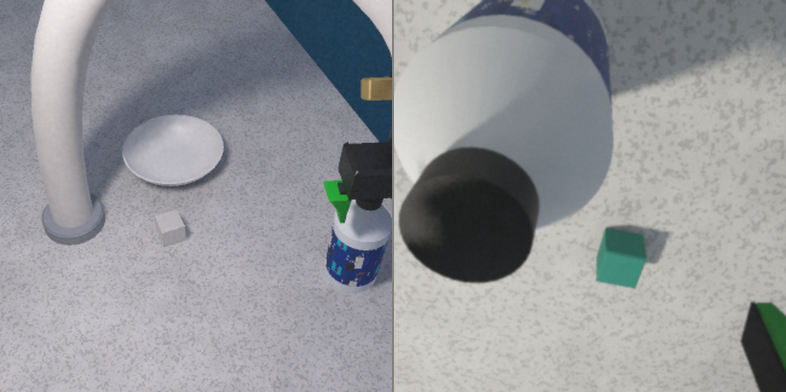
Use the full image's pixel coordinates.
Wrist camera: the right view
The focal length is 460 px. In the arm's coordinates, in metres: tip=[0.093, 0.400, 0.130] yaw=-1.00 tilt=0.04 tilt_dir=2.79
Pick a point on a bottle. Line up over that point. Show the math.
Bottle: at (502, 118)
Spot straight below the gripper: (571, 111)
Offset right in the image ~ -0.010 m
Offset up in the image ~ 0.049 m
Image right, in the arm's axes = (cos(yaw), sin(yaw)) = (cos(-1.00), sin(-1.00)) = (0.540, -0.841)
Image up, in the arm's axes = (-sin(yaw), cos(yaw)) = (0.841, 0.540)
Move = offset right * image right + offset up * image up = -0.010 * (0.540, -0.841) + 0.049 * (0.841, 0.540) = (0.036, 0.035) m
Target = tip + move = (0.093, 0.400) + (0.036, 0.035) = (0.129, 0.435) m
Distance to move = sqrt(0.036**2 + 0.035**2) = 0.050 m
Lined up before the move (within 0.02 m)? 0.050 >= 0.02, so no
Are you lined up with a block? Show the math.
Block: at (621, 258)
Spot straight below the gripper: (571, 111)
Offset right in the image ~ 0.029 m
Offset up in the image ~ -0.080 m
Image right, in the arm's axes = (cos(yaw), sin(yaw)) = (cos(-1.00), sin(-1.00)) = (0.540, -0.841)
Image up, in the arm's axes = (-sin(yaw), cos(yaw)) = (0.841, 0.540)
Move = offset right * image right + offset up * image up = 0.029 * (0.540, -0.841) + (-0.080) * (0.841, 0.540) = (-0.052, -0.068) m
Target = tip + move = (0.093, 0.400) + (-0.052, -0.068) = (0.041, 0.332) m
Distance to move = sqrt((-0.052)**2 + (-0.068)**2) = 0.086 m
Lined up (within 0.02 m)? 0.086 >= 0.02, so no
